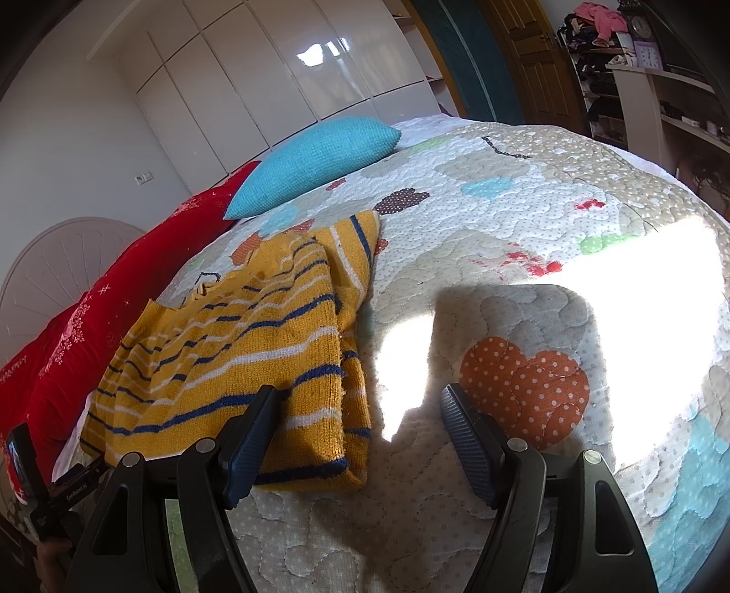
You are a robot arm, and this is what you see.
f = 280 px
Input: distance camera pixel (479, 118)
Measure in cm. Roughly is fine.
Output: Seen from the camera, pixel (479, 118) lies at a depth of 226 centimeters.
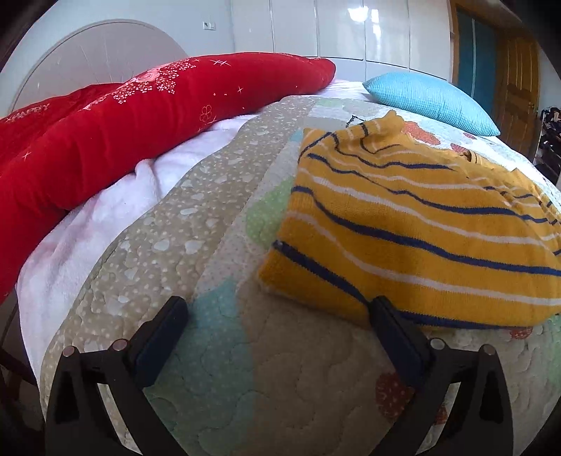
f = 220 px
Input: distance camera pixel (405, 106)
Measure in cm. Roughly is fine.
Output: Seen from the camera, pixel (405, 106) lies at a depth of 44 centimeters.
